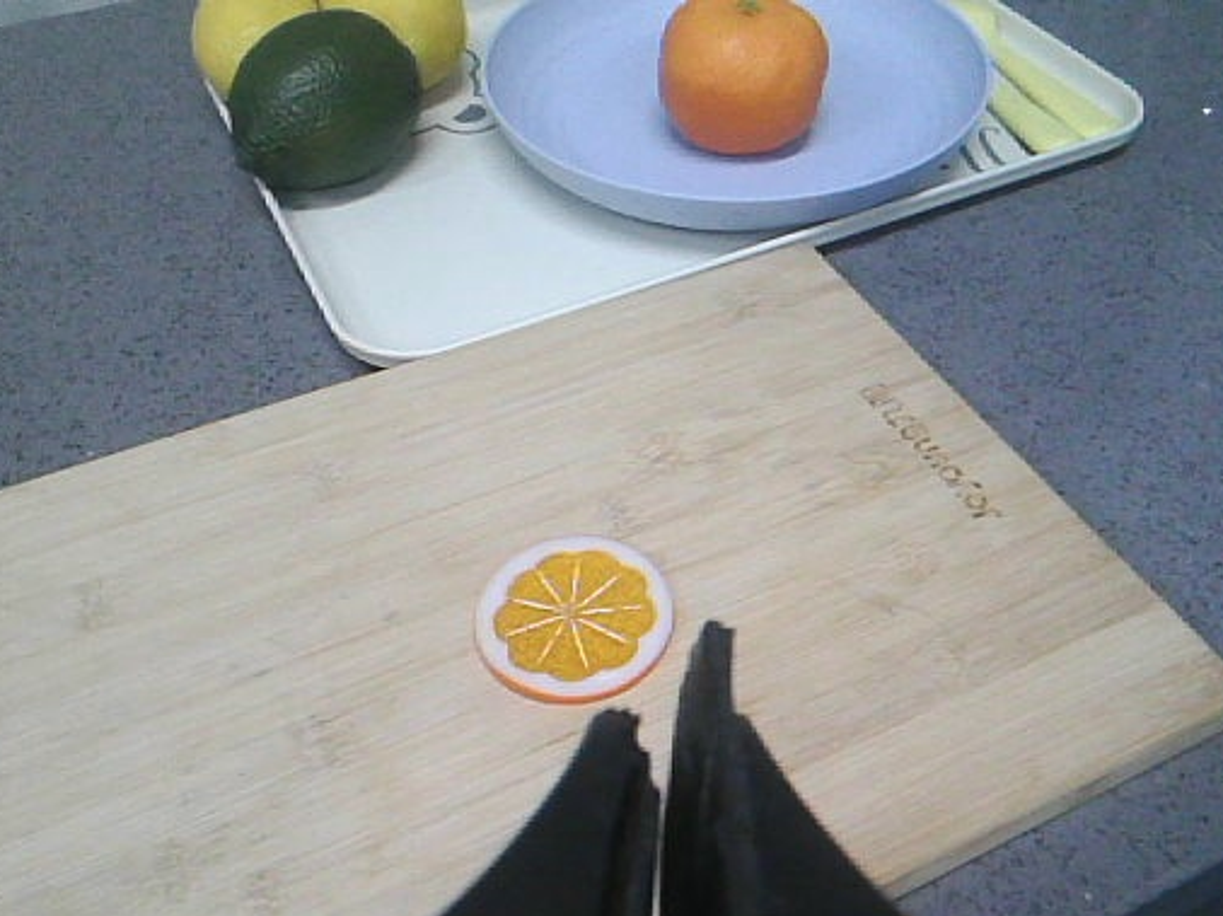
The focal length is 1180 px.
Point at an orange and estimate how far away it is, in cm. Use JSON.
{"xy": [740, 61], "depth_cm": 48.6}
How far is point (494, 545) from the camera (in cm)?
36.7
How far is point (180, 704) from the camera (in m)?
0.328
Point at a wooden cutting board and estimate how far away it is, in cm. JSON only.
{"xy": [230, 748], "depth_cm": 31.9}
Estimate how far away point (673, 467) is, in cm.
38.9
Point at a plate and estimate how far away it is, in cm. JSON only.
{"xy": [569, 61], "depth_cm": 59.2}
